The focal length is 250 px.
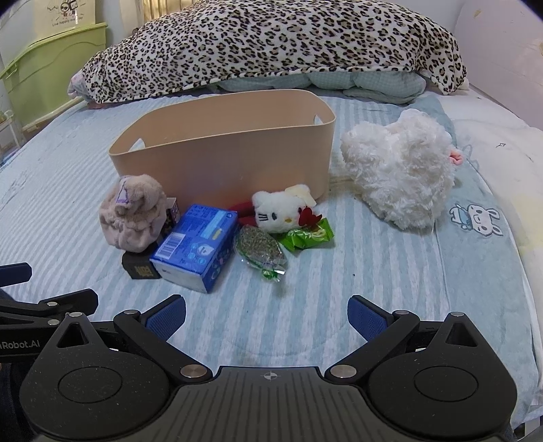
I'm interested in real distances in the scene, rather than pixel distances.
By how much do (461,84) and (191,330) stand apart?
3.151 ft

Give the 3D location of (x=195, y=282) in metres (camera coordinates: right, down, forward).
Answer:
(-0.076, 0.043, 0.245)

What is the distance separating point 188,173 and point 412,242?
0.290 m

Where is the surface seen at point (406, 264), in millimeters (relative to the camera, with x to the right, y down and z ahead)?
(160, 30, 271)

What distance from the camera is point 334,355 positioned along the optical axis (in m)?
0.210

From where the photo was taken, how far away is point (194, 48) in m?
0.618

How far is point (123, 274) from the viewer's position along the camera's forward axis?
274mm

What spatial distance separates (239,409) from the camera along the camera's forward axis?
45 millimetres

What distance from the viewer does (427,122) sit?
0.236 meters

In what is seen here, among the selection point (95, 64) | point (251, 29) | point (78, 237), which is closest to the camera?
point (78, 237)

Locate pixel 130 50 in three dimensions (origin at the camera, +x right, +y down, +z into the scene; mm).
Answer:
(-548, -733, 670)

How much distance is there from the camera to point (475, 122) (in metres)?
0.453

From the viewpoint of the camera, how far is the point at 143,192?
0.224m

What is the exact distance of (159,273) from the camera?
0.868ft

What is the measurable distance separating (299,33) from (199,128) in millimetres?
458

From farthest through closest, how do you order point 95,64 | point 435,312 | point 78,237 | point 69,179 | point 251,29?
1. point 95,64
2. point 251,29
3. point 69,179
4. point 78,237
5. point 435,312

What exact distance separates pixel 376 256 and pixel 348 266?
0.040 meters

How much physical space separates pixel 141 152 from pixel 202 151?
0.073m

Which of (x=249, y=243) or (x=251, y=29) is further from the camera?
(x=251, y=29)

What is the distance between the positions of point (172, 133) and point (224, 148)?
22.3 centimetres

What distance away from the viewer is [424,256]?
0.276 meters

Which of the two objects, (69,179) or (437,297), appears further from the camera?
(69,179)
